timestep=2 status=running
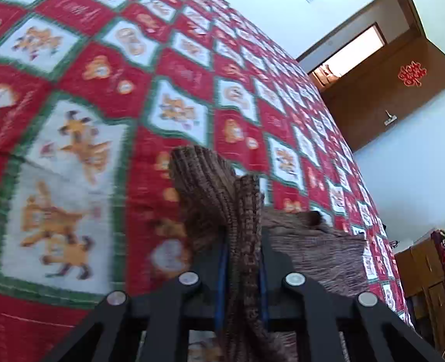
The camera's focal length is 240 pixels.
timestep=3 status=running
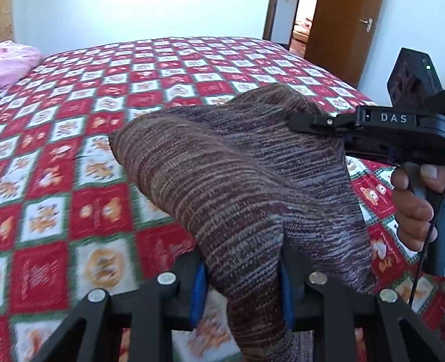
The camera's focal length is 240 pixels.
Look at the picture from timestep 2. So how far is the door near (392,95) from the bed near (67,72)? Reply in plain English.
Straight-line distance, the door near (392,95) to the bed near (67,72): 264.9 centimeters.
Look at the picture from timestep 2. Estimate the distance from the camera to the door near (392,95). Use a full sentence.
The distance between the lens and the door near (392,95) is 185.4 centimeters.
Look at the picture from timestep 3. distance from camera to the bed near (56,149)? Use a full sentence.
In camera coordinates, the bed near (56,149) has a depth of 37.9 centimeters.
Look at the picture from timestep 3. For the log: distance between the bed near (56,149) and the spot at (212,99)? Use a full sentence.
The segment joining the bed near (56,149) and the spot at (212,99) has a length of 37.4 centimeters.
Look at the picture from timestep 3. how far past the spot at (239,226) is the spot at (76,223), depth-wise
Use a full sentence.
With the spot at (239,226) set to zero depth, the spot at (76,223) sits at 16.8 centimeters.
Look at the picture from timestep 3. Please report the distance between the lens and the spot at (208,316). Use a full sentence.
The estimated depth of the spot at (208,316) from the camera is 21.1 centimeters.
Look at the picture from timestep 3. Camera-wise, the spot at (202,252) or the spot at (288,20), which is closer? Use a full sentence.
Comparing the spot at (202,252) and the spot at (288,20), the smaller distance from the camera belongs to the spot at (202,252).
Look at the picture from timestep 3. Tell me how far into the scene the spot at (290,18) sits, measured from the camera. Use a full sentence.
Relative to the camera, the spot at (290,18) sits at a depth of 333.5 centimeters.
